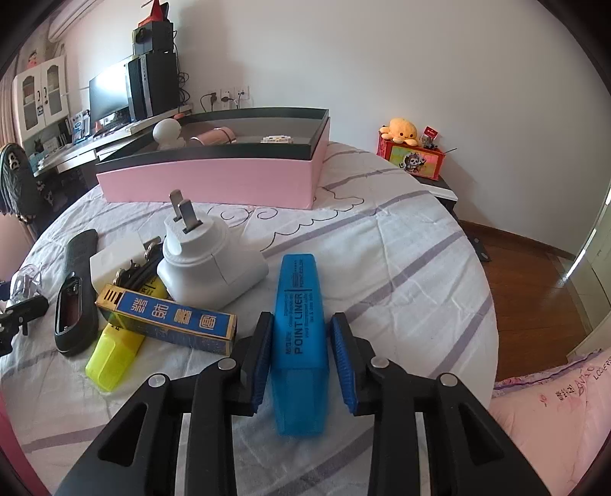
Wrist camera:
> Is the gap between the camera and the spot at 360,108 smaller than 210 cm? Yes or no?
yes
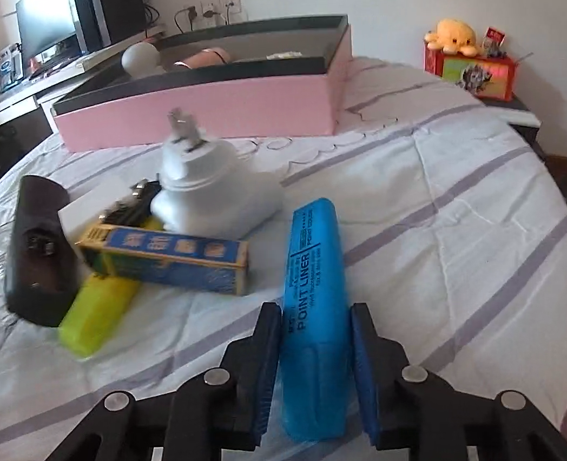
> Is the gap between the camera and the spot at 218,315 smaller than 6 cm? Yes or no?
no
